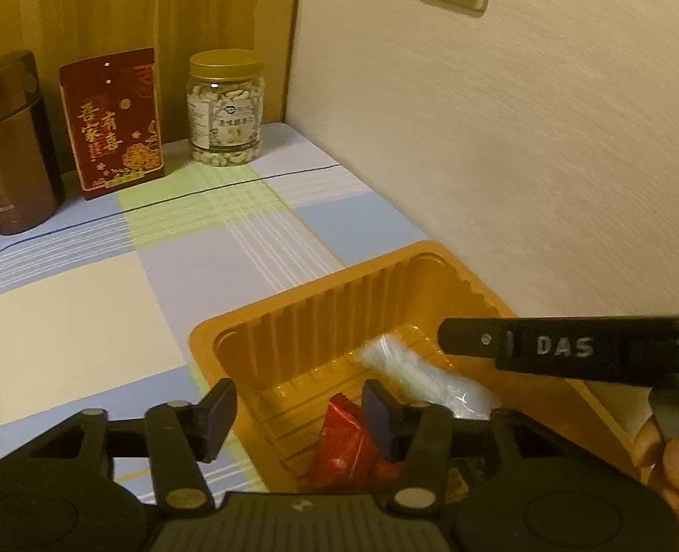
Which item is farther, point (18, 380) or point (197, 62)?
point (197, 62)

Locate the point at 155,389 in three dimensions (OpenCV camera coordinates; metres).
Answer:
(-0.132, 0.082, 0.252)

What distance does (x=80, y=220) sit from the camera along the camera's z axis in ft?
1.191

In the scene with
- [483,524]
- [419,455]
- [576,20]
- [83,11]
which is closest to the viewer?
[483,524]

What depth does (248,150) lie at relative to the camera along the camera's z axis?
1.568 ft

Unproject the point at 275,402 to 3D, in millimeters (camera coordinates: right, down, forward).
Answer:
(-44, 88, 261)

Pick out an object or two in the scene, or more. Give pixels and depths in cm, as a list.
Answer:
- red snack packet (346, 450): 21.1 cm
- yellow lid (226, 65): 39.5 cm
- orange plastic tray (312, 301): 25.7 cm
- green-and-white snack packet (421, 374): 27.1 cm
- wall (521, 144): 31.1 cm
- brown canister (0, 142): 26.7 cm

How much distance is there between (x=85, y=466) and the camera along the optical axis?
2.25 inches

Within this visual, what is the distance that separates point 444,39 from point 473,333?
0.303m

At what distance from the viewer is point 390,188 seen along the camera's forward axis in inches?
18.55

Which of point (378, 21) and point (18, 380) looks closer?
point (18, 380)

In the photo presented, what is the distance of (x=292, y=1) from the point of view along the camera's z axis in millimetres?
465

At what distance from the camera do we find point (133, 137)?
1.242 ft

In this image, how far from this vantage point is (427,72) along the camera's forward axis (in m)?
0.363

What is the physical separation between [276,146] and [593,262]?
0.429m

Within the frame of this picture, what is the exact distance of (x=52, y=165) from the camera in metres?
0.349

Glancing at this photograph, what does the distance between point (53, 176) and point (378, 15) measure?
0.420 meters

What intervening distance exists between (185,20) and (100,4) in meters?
0.118
